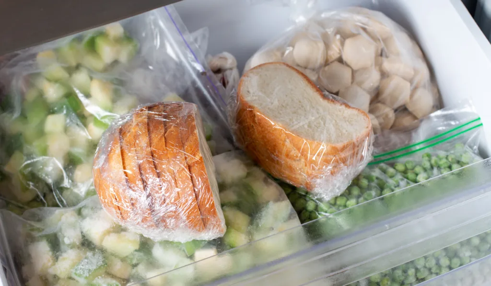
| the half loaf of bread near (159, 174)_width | 5 inches. |
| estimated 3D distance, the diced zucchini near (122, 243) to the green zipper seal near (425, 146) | 12 inches. |
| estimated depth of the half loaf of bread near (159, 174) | 19 inches. |
